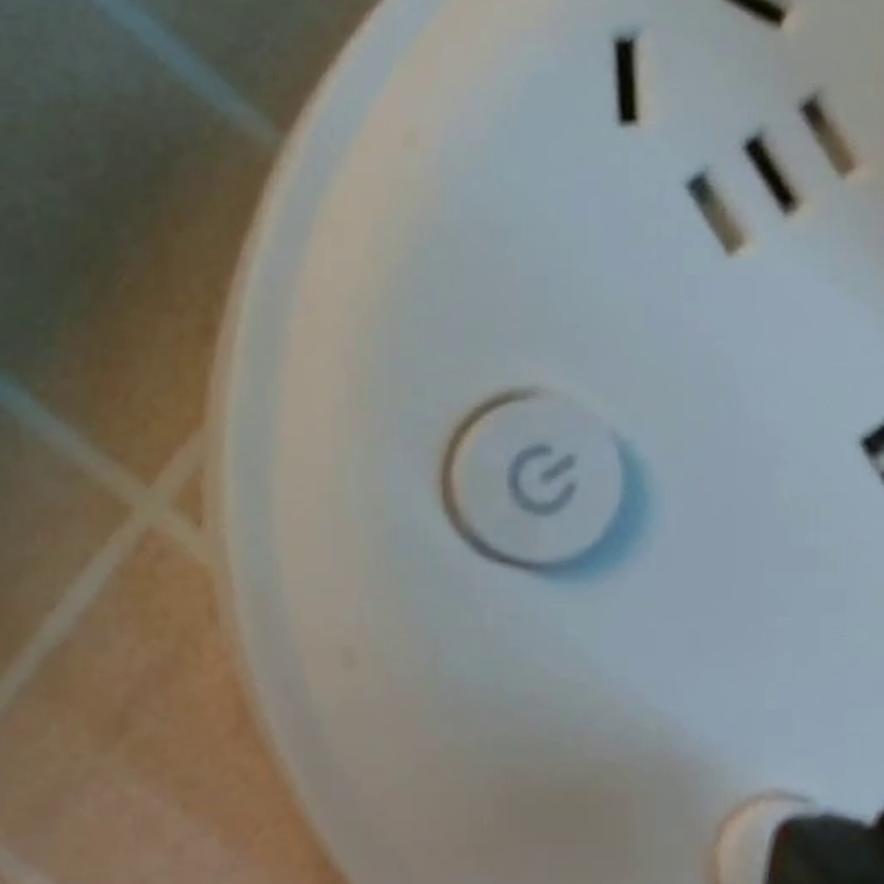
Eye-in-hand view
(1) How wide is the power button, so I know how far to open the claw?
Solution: 1.6 centimetres
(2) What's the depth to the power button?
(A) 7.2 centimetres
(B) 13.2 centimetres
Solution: B
